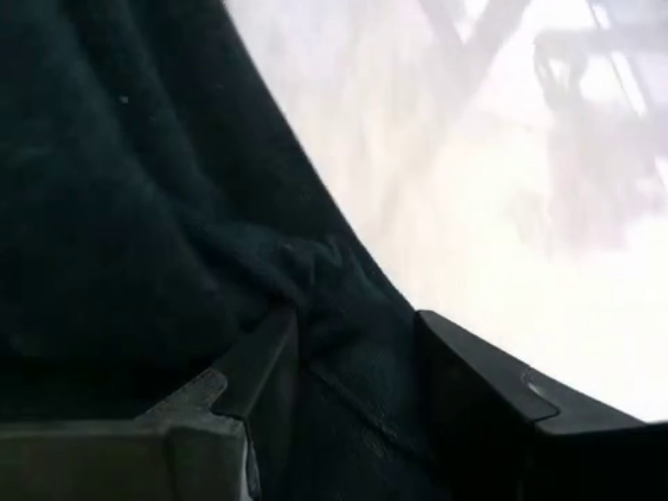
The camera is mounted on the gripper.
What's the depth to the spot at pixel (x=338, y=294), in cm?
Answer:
Depth: 10.3 cm.
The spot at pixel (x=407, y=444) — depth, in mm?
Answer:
I'd say 95 mm.
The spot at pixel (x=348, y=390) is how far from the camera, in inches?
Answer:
Depth: 3.8 in.
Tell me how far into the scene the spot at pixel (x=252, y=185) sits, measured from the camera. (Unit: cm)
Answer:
The camera is 10.8 cm from the spot at pixel (x=252, y=185).
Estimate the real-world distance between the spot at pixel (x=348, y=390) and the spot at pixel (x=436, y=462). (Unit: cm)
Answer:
Best guess: 2.3 cm.
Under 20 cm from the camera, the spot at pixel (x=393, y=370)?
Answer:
Yes
